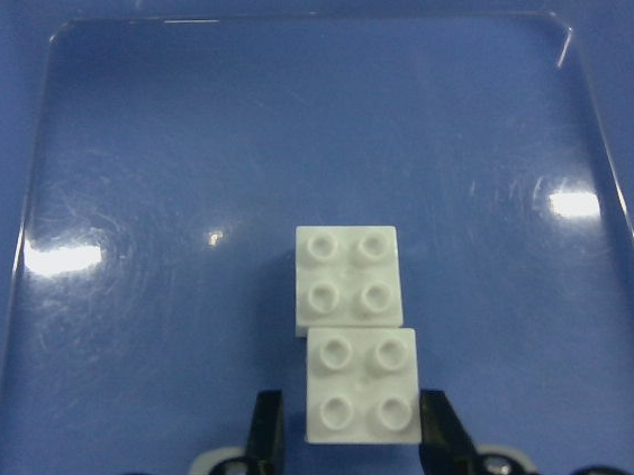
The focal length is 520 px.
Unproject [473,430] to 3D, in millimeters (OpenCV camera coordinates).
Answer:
(49, 61, 164)

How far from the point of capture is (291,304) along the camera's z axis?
0.17 m

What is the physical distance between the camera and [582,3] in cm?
21.3

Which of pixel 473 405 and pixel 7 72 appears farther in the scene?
pixel 7 72

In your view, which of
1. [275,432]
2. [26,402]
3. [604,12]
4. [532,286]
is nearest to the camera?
[275,432]

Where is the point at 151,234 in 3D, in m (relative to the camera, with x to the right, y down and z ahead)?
(-0.057, -0.001, 0.180)

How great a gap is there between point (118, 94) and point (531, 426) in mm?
186

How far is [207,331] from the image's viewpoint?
0.17 meters

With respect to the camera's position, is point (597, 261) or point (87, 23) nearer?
point (597, 261)

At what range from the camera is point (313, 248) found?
6.37 inches

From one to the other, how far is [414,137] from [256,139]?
2.36 inches

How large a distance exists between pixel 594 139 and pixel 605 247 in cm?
4.5

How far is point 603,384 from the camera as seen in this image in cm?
17.1

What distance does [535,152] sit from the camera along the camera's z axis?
0.658 ft

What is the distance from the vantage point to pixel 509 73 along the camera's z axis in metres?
0.21

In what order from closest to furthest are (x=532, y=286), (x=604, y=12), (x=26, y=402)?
(x=26, y=402), (x=532, y=286), (x=604, y=12)

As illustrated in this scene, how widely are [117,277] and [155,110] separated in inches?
2.60

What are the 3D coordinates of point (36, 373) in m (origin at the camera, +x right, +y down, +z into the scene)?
(-0.087, 0.042, 0.162)

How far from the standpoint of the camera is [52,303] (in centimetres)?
17.0

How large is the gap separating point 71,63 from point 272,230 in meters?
0.10

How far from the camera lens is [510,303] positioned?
0.587 feet

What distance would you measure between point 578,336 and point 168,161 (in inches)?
6.12

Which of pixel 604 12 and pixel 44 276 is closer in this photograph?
pixel 44 276
